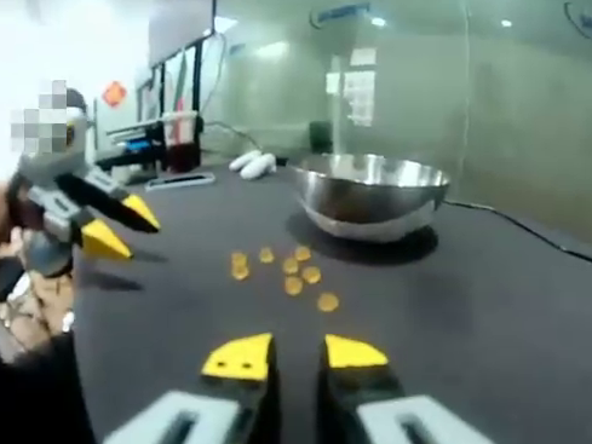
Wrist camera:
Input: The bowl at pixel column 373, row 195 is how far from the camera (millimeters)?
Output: 213 millimeters
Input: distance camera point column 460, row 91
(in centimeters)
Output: 45.4 centimeters
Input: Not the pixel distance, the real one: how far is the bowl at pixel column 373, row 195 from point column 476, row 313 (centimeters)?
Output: 14.6 centimeters
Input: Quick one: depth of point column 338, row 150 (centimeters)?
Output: 79.6 centimeters
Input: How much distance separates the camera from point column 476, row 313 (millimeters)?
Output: 174 millimeters
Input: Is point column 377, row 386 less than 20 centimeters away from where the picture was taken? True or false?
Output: true
